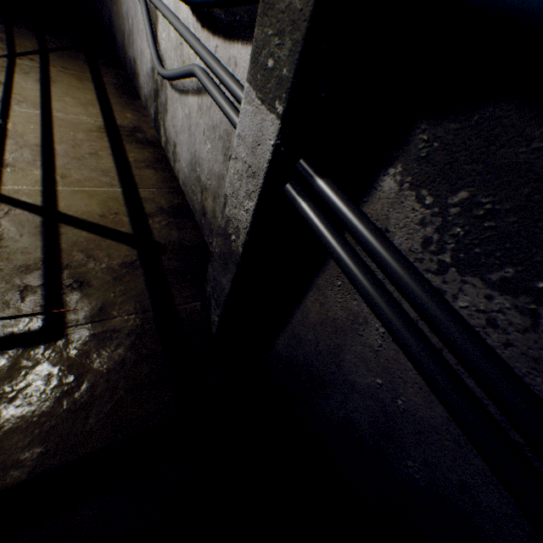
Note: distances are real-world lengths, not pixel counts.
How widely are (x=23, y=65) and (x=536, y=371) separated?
16.5 feet

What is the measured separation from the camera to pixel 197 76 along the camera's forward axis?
152 centimetres

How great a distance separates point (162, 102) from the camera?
268 cm

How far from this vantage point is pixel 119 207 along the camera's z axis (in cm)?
212

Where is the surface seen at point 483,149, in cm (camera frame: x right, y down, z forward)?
(44, -25, 56)

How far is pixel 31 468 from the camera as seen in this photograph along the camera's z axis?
41.1 inches

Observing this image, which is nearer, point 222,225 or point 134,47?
point 222,225

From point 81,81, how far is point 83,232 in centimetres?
278

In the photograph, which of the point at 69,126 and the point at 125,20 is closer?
the point at 69,126

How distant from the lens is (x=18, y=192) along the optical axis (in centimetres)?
191

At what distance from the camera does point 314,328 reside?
1.15m

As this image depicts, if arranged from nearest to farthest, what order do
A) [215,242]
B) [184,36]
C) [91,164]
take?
[215,242], [184,36], [91,164]

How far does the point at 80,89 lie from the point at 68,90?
0.14 metres

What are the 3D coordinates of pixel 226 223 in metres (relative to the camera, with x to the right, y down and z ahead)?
(-0.20, -0.22, 1.23)

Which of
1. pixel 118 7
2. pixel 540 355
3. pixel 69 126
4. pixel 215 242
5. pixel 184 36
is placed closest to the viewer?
pixel 540 355

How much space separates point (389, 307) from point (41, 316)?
5.50 feet

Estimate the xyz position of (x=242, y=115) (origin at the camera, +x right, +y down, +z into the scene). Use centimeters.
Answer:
(-10, -55, 95)

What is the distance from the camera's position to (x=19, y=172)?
2035mm

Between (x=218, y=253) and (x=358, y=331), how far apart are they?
30.5 inches

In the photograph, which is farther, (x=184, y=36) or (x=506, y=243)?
(x=184, y=36)

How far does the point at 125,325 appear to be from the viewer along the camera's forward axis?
153 cm

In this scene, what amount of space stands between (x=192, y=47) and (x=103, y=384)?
6.19 feet

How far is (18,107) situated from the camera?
2.58 m
